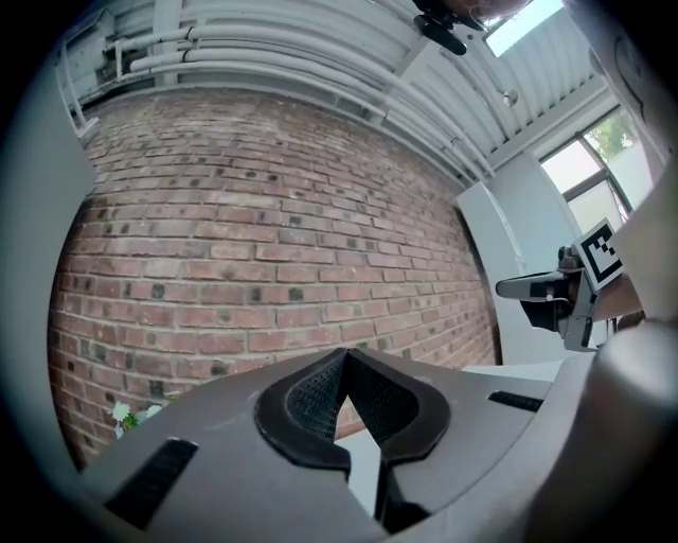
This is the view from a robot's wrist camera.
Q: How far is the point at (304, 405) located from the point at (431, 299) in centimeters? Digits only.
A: 73
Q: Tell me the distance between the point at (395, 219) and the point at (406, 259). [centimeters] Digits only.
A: 21
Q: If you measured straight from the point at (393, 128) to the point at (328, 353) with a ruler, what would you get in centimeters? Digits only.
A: 171
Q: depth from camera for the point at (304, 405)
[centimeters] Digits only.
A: 6
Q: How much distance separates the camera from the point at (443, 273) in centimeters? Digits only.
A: 77
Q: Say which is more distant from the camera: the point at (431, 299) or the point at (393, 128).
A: point at (393, 128)
